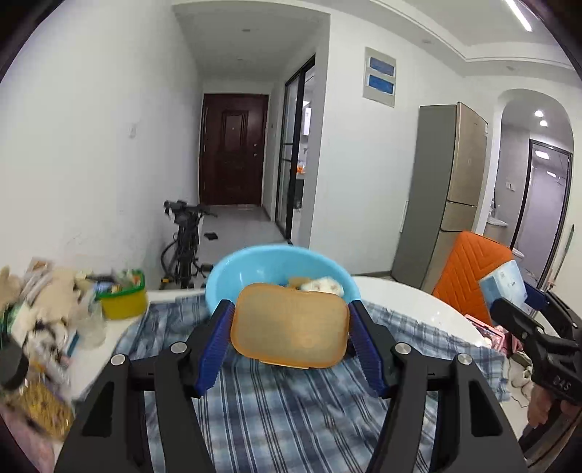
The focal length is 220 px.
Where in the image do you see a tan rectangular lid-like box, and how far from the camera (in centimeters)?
(289, 326), 10.5 centimeters

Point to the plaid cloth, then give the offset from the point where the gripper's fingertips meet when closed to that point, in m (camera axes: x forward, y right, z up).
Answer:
(291, 408), offset (0.175, 0.001, -0.239)

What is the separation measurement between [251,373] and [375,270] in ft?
6.625

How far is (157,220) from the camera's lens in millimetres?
1621

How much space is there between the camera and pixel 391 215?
6.286 ft

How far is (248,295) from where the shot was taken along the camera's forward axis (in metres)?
0.112

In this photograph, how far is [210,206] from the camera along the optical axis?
4.081m

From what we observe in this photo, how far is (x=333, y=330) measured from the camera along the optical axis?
0.342 ft

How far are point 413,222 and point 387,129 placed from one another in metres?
0.865

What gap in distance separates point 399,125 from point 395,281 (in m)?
1.513

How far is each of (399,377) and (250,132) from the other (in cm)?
428.2

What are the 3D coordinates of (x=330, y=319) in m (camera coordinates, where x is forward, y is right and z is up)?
(0.107, 0.020, -0.037)

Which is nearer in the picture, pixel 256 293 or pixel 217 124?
pixel 256 293

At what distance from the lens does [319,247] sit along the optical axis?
1871 millimetres

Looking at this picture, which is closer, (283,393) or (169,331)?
(283,393)

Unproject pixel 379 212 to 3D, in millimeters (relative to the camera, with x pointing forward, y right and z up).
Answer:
(1866, 785, 295)

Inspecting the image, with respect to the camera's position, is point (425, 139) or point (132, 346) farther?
point (425, 139)

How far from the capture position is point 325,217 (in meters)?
1.765

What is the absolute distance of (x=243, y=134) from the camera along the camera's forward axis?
3.677m

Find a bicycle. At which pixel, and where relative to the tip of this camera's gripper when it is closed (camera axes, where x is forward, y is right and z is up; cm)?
[184, 240], offset (96.5, -56.6, 6.2)

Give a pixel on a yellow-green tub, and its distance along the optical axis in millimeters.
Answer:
(122,295), 397 millimeters

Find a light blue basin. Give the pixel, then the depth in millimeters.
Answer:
[255,266], 534 millimeters
